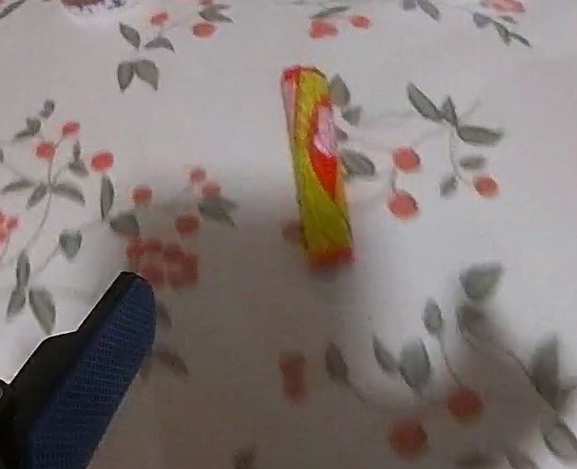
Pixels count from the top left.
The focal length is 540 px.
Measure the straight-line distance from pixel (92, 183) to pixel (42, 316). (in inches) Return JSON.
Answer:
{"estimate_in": 2.3}
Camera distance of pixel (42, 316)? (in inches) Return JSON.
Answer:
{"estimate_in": 7.1}
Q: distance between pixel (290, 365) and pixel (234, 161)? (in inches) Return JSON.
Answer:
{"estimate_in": 3.4}
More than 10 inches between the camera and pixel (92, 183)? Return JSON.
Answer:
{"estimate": false}
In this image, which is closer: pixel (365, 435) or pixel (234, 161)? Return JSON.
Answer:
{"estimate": "pixel (365, 435)"}
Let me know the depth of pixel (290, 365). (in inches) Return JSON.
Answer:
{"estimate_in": 6.8}
